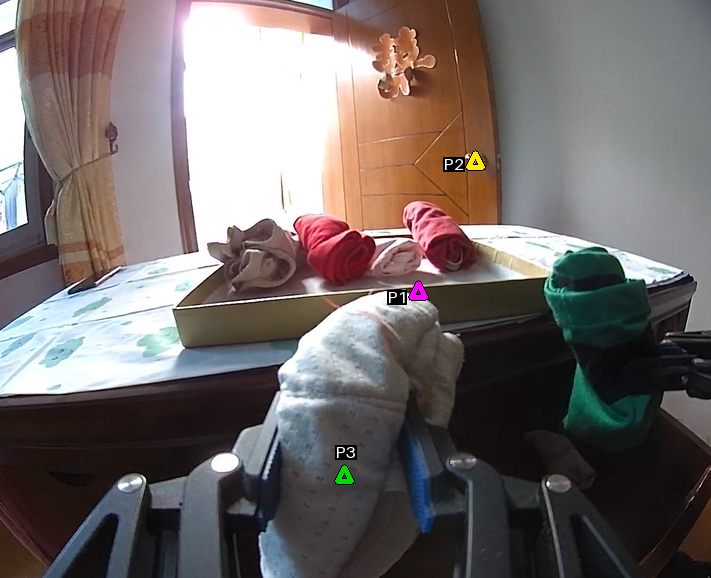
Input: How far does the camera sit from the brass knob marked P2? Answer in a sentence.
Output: The camera sees the brass knob marked P2 at a depth of 1009 mm.
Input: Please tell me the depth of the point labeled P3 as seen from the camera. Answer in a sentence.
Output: The estimated depth of the point labeled P3 from the camera is 81 mm.
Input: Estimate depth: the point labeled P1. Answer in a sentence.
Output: In this image, the depth of the point labeled P1 is roughly 212 mm.
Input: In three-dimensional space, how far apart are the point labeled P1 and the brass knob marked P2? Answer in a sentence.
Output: Taking depth into account, the point labeled P1 and the brass knob marked P2 are 987 mm apart.
